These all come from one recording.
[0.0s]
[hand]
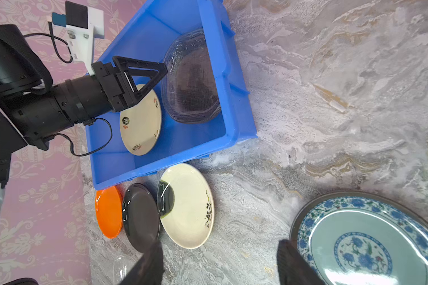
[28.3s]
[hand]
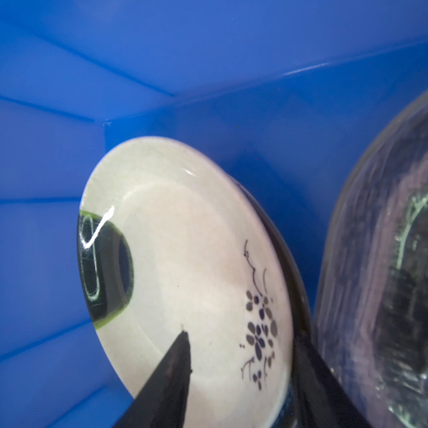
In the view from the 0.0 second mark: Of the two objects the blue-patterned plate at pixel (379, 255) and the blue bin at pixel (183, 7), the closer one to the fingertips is the blue-patterned plate.
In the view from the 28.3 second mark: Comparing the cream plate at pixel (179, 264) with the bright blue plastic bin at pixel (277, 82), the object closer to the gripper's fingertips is the cream plate.
